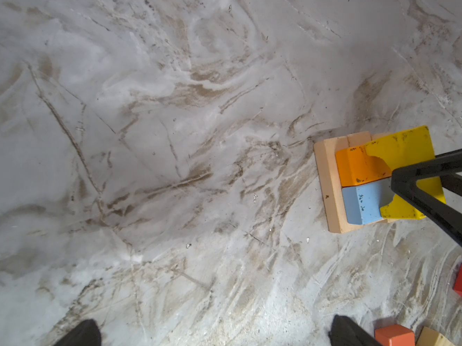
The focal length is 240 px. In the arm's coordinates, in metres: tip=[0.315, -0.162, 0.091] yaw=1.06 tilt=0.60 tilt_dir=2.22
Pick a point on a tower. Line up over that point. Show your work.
Tower: at (331, 182)
Going straight down, the gripper lands at: (184, 281)
Gap right in the picture ~ 0.120 m
Gap up in the picture ~ 0.071 m
Picture right, in the arm's axes = (cos(yaw), sin(yaw)) = (cos(1.06), sin(1.06)) = (0.489, 0.872)
Picture up, in the arm's axes = (-sin(yaw), cos(yaw)) = (-0.872, 0.489)
Move = gap right * picture right + gap up * picture up = 0.120 * (0.489, 0.872) + 0.071 * (-0.872, 0.489) = (-0.003, 0.139) m
Target = tip + move = (0.315, -0.162) + (-0.003, 0.139) = (0.312, -0.023) m
Length of the move = sqrt((-0.003)**2 + 0.139**2) = 0.139 m
Lined up to begin with (within 0.02 m)? 0.139 >= 0.02, so no
